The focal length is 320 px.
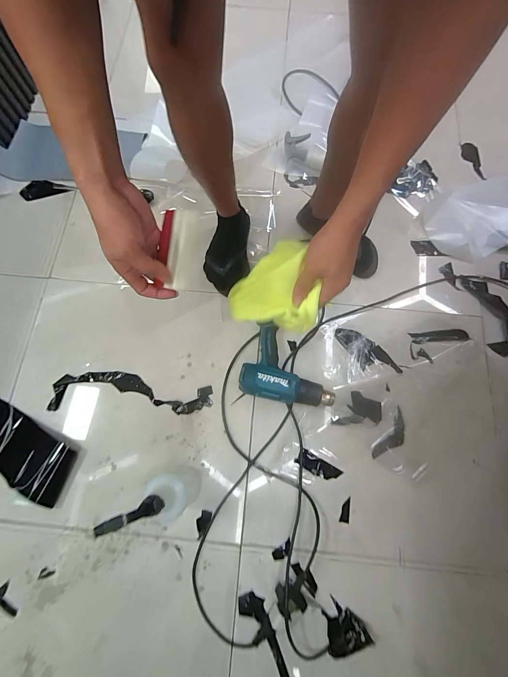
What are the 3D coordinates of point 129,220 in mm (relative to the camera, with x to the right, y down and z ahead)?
(-138, -132, 354)

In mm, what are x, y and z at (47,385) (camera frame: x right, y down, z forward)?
(-516, 118, 796)

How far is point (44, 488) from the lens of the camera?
712 mm

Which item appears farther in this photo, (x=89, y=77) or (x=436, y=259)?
(x=436, y=259)

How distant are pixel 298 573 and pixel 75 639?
0.466 m

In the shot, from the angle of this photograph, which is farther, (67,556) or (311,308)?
(67,556)

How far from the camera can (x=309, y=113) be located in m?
1.011

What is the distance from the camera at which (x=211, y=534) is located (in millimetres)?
708

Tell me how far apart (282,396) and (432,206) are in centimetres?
74.9

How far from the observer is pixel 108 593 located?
665 mm

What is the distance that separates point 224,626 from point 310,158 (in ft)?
3.952

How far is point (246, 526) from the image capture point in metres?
0.712

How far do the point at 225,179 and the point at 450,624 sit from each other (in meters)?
1.025

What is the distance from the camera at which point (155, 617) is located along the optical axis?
0.653 m

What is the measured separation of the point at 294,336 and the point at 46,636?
2.728 ft

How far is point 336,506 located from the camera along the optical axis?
732 millimetres

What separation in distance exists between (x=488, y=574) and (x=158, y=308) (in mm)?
972

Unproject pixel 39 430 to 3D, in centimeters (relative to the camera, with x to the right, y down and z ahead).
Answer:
(-51.0, 22.0, 75.7)

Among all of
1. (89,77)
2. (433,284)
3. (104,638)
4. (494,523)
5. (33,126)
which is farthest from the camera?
(33,126)

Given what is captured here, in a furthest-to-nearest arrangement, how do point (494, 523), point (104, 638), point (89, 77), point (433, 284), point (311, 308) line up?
point (433, 284)
point (494, 523)
point (104, 638)
point (311, 308)
point (89, 77)

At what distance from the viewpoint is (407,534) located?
0.724 m

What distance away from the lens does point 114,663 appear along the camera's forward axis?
0.626 m

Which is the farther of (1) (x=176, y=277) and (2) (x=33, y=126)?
(2) (x=33, y=126)
